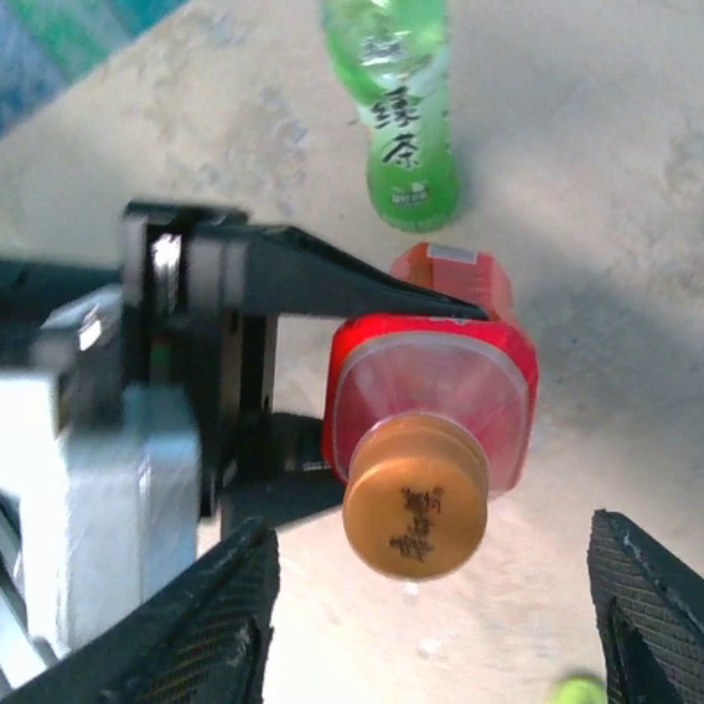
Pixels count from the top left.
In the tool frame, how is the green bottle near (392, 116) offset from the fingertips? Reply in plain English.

The gripper should go 2.4 cm left, 3.9 cm up and 28.1 cm forward.

